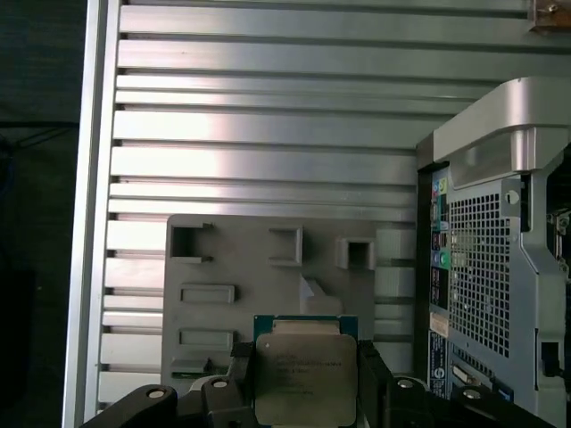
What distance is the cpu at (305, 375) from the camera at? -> 14.8 centimetres
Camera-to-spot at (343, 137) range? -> 38.3 centimetres
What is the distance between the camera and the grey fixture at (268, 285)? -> 36.8 centimetres
